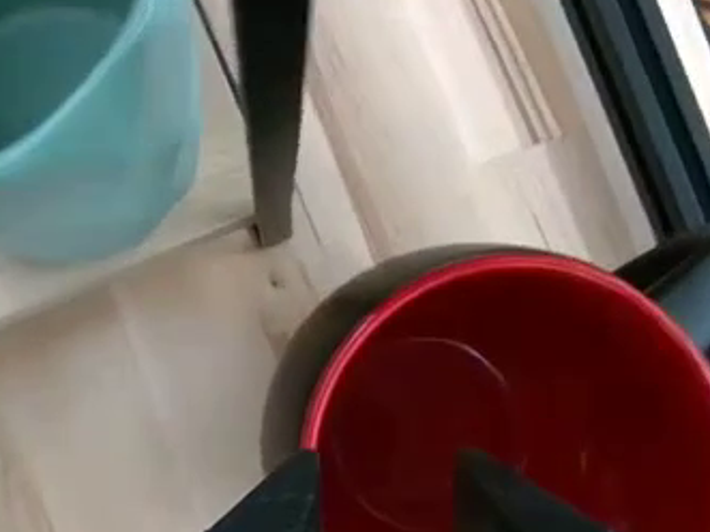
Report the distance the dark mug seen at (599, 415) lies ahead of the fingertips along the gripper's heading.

5.2cm forward.

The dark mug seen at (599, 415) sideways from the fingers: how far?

Probably 5.3cm right.

